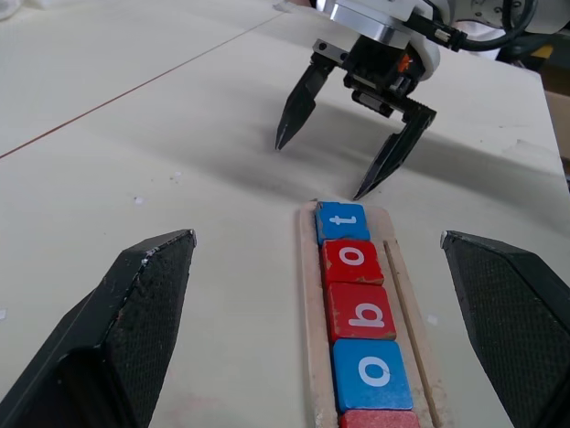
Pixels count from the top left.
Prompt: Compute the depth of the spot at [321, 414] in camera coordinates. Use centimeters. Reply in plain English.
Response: 14.4cm from the camera.

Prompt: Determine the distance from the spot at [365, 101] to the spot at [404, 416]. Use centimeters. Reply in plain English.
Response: Roughly 21.5cm.

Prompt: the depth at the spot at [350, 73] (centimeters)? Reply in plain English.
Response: The spot at [350, 73] sits about 25.4cm away.

